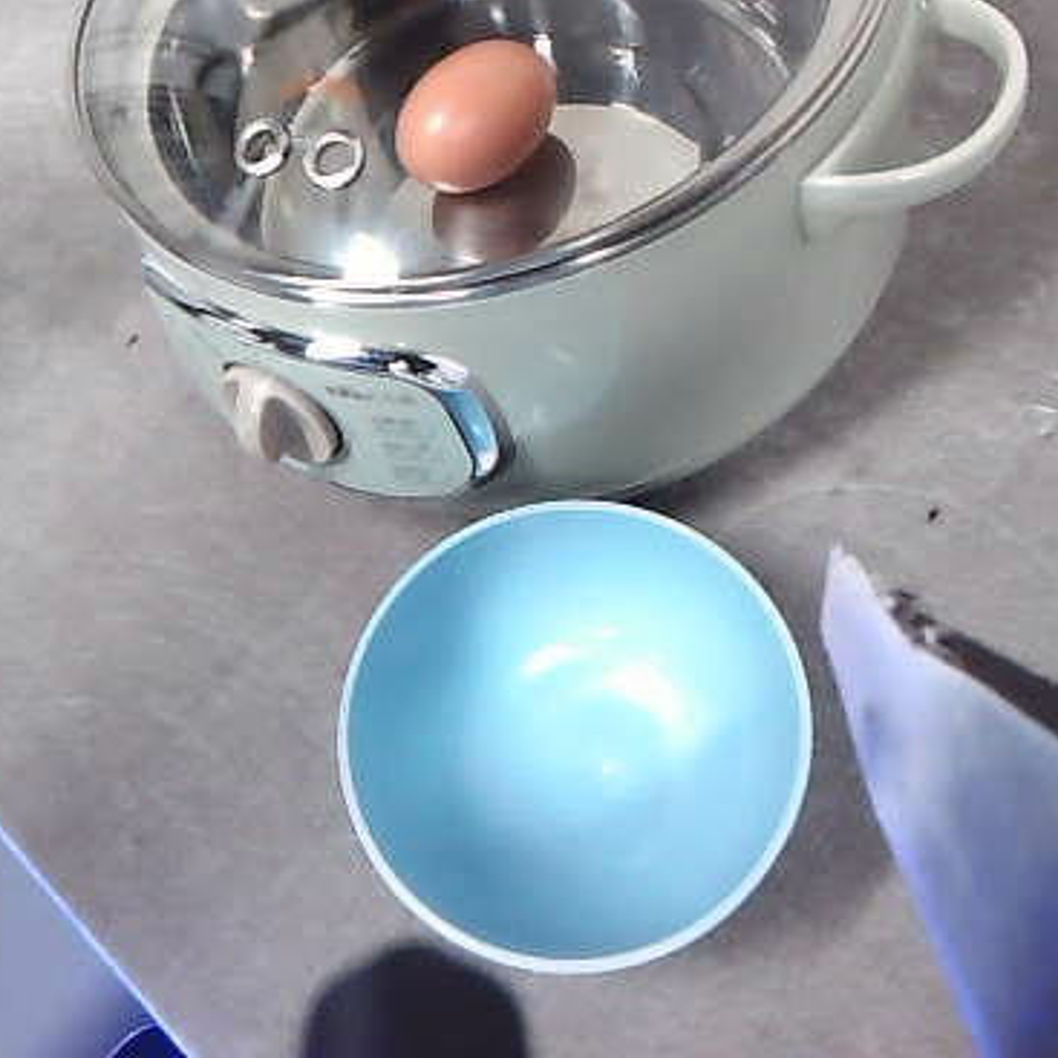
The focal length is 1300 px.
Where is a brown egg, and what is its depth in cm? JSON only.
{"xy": [477, 113], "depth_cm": 41.3}
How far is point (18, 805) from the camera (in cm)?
42.1
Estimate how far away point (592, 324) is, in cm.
32.1
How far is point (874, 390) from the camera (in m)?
0.418
